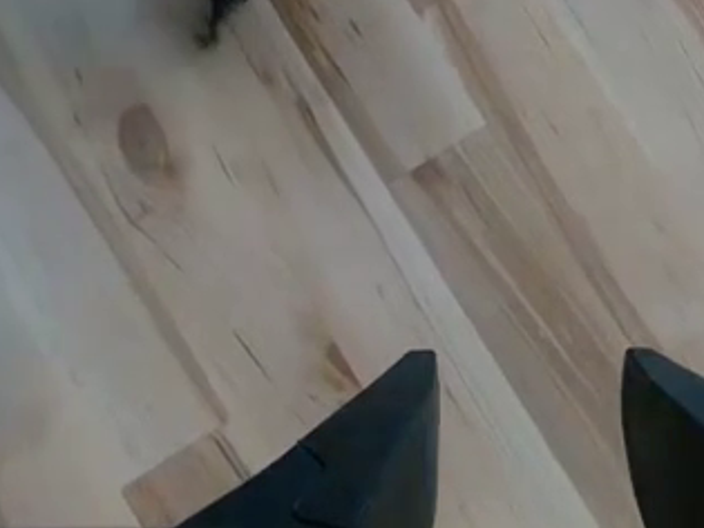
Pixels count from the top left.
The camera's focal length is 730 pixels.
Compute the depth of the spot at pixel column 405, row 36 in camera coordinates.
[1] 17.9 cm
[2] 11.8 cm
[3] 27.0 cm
[3]
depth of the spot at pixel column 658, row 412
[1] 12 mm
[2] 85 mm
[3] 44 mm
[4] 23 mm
[2]
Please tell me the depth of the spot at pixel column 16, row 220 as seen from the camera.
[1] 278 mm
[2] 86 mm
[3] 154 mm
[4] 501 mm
[1]
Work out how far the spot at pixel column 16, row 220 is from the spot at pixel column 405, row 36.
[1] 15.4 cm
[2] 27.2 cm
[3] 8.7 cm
[1]
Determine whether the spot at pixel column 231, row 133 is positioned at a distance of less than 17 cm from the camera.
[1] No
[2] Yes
[1]
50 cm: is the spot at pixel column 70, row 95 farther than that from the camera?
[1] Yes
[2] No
[2]
